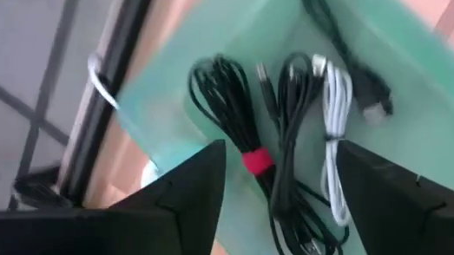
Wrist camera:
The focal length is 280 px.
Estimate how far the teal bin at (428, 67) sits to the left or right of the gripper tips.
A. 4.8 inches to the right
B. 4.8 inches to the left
A
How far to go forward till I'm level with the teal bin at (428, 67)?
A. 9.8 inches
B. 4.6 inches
B
